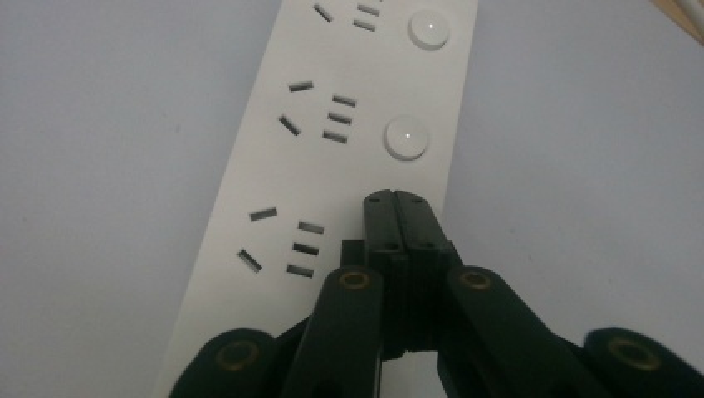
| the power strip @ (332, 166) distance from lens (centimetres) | 11.5 |
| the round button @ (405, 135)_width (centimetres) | 1.4 |
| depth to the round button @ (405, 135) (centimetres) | 12.0 |
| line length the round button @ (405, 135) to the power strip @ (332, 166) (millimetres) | 27 |
